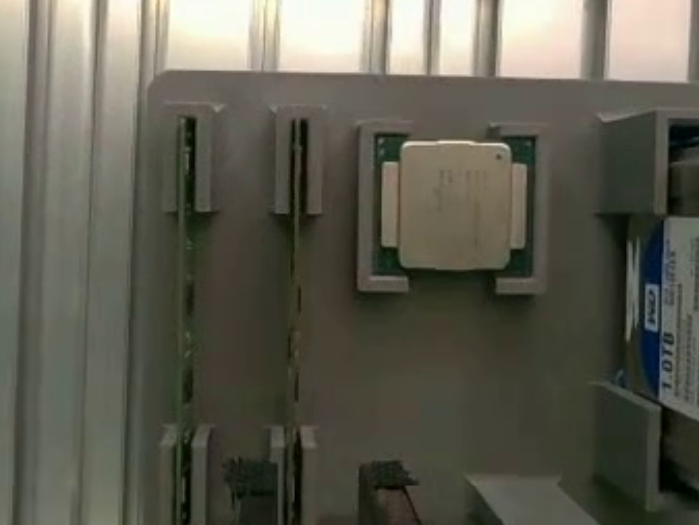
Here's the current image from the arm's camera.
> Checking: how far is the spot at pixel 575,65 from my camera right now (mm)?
Looks like 300 millimetres.
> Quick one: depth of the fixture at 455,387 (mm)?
Approximately 295 millimetres.
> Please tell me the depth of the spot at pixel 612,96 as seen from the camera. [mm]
The depth is 297 millimetres.
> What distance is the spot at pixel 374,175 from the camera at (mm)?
I'd say 278 millimetres.
